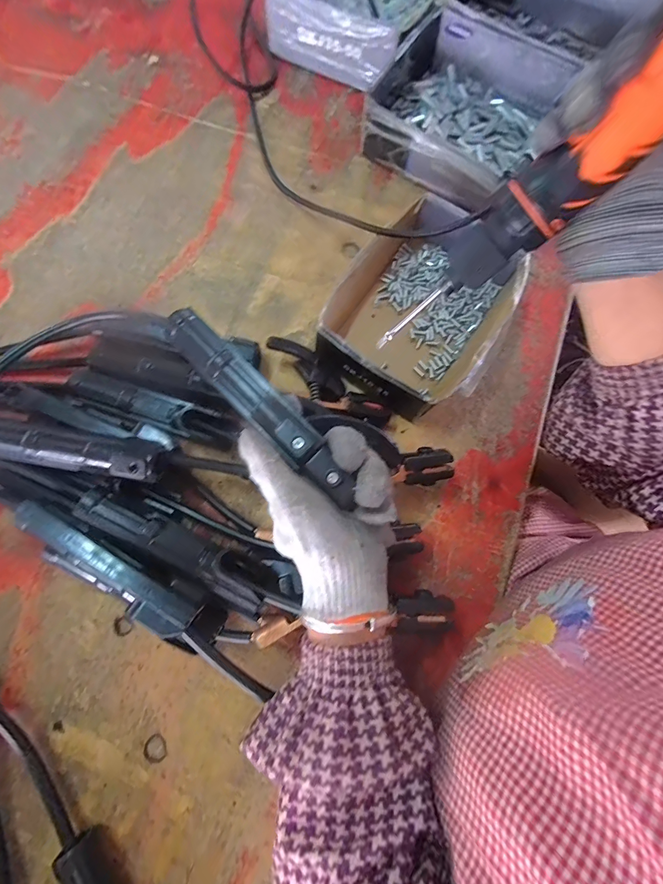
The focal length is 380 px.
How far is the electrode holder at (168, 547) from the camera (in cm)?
29.4
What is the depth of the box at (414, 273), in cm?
37.9
